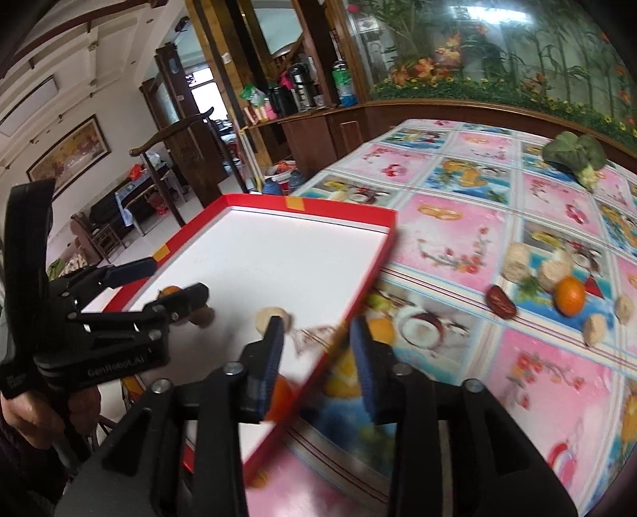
Input: What distance is the spot at pixel x=216, y=259 from the camera at? Report lengths in millimeters. A rough figure will do.
Output: around 269 mm
Input: Work out how far the spot at pixel x=154, y=123 is from the camera's viewpoint. Report lengths in millimeters. A rough figure will do.
Output: around 3340 mm
Input: Find the depth of the spot at pixel x=390, y=399. Report lengths in millimeters. A rough figure will do.
Output: around 64 mm
Input: Next, the distance between the spot at pixel x=136, y=138 and the spot at pixel x=247, y=296. Report lengths in millimeters. A rough figure will do.
Output: around 4994 mm
Input: From where the camera stands, is the spot at pixel x=247, y=296 or the spot at pixel x=327, y=123 closer?
Output: the spot at pixel x=247, y=296
